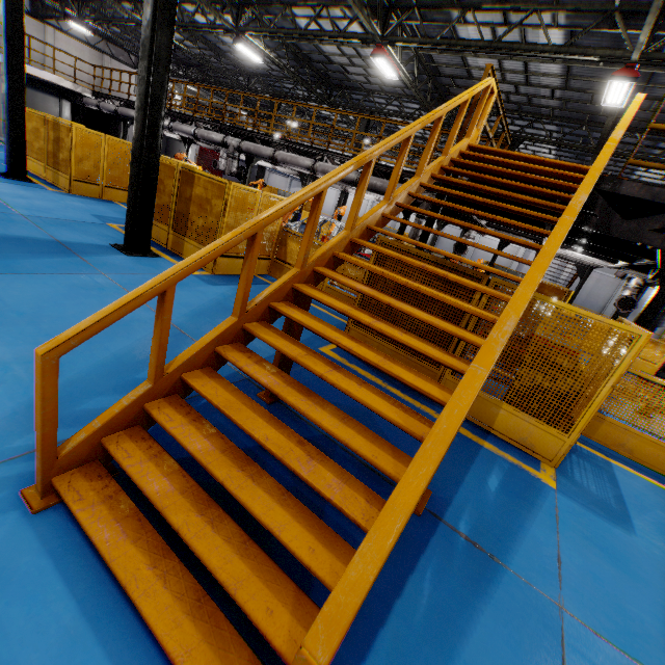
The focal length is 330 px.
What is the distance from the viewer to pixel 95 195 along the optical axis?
1247 centimetres

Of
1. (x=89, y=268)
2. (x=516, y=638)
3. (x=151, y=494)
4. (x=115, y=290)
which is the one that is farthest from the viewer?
(x=89, y=268)

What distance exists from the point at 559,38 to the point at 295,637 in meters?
15.6

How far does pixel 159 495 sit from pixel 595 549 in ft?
14.7

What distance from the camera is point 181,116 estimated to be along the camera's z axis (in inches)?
636

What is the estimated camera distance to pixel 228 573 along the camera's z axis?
1.95 meters

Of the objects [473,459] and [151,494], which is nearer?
[151,494]

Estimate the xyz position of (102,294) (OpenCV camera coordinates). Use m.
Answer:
(-3.83, -0.63, 5.54)

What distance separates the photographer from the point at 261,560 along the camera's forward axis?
2068 millimetres

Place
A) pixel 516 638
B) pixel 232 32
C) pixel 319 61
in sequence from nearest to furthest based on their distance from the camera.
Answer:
pixel 516 638 < pixel 232 32 < pixel 319 61

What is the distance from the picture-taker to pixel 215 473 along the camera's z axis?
231 cm

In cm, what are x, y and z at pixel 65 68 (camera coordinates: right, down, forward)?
(-2196, -2178, 2739)

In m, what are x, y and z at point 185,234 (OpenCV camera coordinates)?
(-3.98, -2.66, 8.99)

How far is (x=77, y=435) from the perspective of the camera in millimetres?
2418

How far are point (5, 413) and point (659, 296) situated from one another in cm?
833

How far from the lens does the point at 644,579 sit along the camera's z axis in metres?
3.47

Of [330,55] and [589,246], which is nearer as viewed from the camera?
[589,246]

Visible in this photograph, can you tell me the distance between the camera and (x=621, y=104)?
9906 mm

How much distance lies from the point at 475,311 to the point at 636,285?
12.2 m

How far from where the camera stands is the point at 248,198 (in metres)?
8.26

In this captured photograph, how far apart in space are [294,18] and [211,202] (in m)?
11.1

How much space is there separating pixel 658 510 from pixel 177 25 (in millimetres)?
25160

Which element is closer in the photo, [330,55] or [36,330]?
[36,330]
